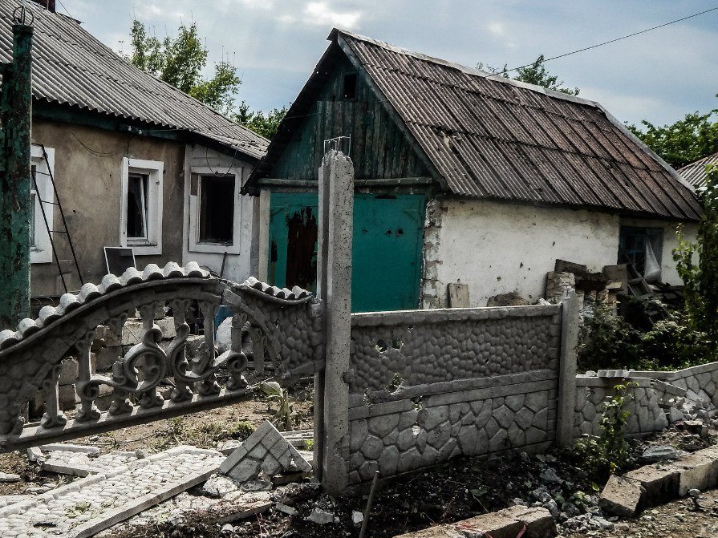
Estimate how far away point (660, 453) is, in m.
6.316
